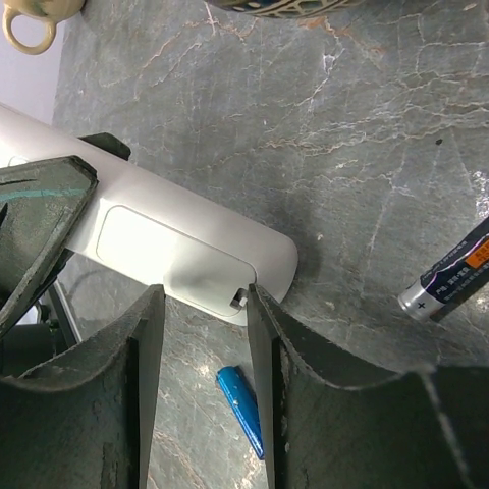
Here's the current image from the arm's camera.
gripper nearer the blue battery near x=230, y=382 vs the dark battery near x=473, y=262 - The blue battery
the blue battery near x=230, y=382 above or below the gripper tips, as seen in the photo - Below
